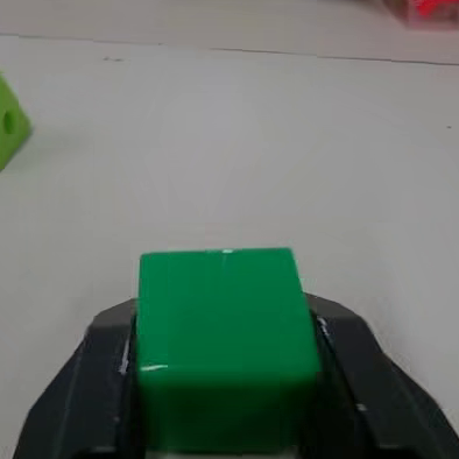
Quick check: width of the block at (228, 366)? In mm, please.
The block at (228, 366): about 27 mm.
